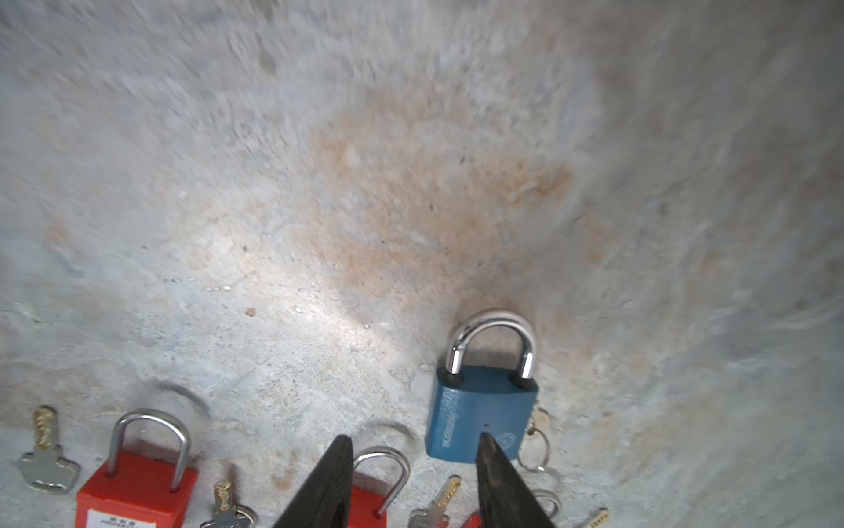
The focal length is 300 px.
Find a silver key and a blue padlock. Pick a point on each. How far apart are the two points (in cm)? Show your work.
Silver key: at (233, 512), depth ≈ 15.8 cm
Blue padlock: at (485, 398), depth ≈ 12.2 cm
Offset in the image plane ≈ 14.3 cm
Depth offset = 15.8 - 12.2 = 3.6 cm
Total distance = √(offset in the image plane² + depth offset²) = √(14.3² + 3.6²) = 14.7 cm
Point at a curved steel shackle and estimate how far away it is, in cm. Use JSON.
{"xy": [165, 419], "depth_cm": 12.3}
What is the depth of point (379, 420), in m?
0.145
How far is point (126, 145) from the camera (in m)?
0.095
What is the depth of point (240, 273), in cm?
11.3
